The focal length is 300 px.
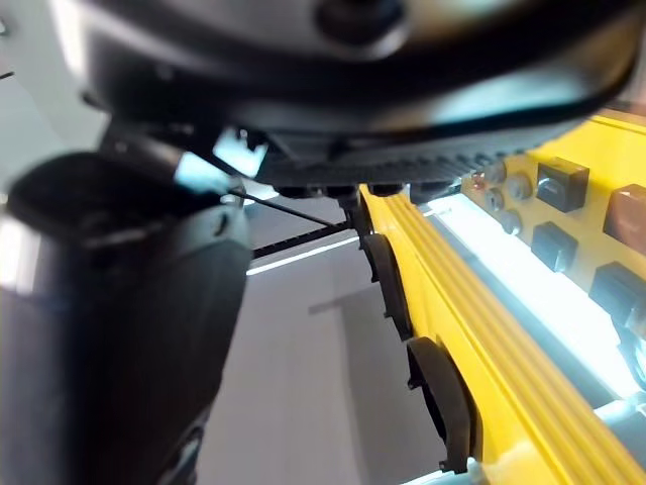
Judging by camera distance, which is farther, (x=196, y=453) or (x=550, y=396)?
(x=550, y=396)

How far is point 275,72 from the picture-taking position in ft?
0.15

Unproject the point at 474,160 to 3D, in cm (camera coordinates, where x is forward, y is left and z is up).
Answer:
(6.6, -3.2, 1.9)

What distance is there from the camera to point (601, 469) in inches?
7.31

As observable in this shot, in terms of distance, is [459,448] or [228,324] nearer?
[228,324]

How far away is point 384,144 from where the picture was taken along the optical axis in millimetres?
60

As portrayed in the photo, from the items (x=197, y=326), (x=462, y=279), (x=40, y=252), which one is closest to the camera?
(x=40, y=252)

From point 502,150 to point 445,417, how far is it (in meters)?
0.38

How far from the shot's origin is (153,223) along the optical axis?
0.05 meters

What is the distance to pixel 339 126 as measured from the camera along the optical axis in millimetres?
54

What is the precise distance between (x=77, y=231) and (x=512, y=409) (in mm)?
299

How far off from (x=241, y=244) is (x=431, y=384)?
1.193 ft

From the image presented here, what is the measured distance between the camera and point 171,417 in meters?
0.06

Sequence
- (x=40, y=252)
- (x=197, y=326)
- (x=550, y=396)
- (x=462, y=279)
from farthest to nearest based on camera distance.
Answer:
(x=462, y=279), (x=550, y=396), (x=197, y=326), (x=40, y=252)

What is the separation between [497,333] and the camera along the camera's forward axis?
10.79 inches

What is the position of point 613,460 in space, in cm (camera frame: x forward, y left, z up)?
(18.7, -18.0, -13.5)

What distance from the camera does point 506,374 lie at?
0.806ft

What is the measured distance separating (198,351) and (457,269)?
0.33m

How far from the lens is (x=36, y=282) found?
4.0 cm

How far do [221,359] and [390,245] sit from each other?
1.797ft

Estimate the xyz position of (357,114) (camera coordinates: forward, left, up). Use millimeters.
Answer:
(51, -5, 22)
